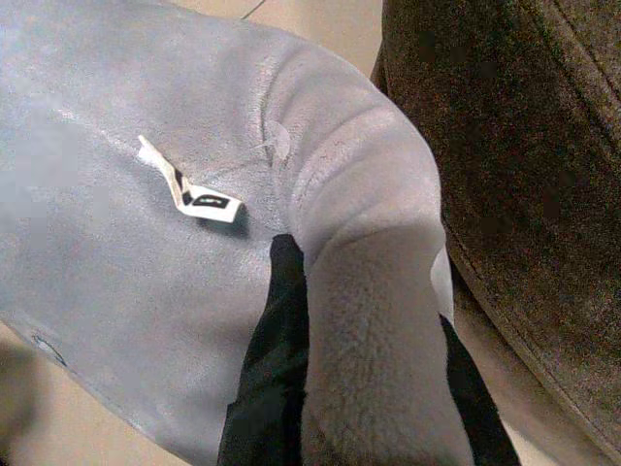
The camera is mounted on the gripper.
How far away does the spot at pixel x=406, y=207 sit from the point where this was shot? 7 centimeters
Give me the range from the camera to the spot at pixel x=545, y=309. 19 centimeters
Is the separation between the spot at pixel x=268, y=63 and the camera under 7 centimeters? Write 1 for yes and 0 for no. 0
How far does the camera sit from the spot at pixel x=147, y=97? 11 centimeters
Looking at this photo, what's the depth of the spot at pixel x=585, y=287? 16 centimeters
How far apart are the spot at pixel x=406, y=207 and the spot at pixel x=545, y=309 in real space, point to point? 16 centimeters
